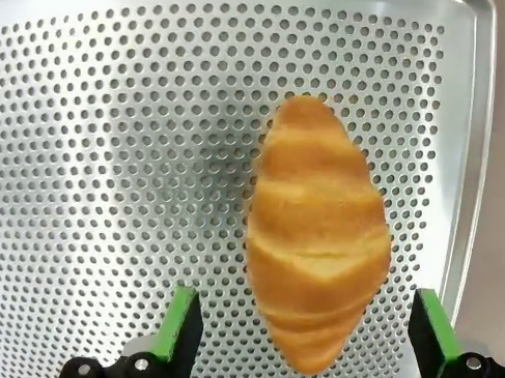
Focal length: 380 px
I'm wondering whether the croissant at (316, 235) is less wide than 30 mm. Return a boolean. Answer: False
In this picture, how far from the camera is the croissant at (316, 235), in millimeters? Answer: 150 mm.
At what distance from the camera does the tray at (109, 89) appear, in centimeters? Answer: 15.9 cm.
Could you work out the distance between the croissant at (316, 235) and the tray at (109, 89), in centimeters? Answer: 11.9 cm.
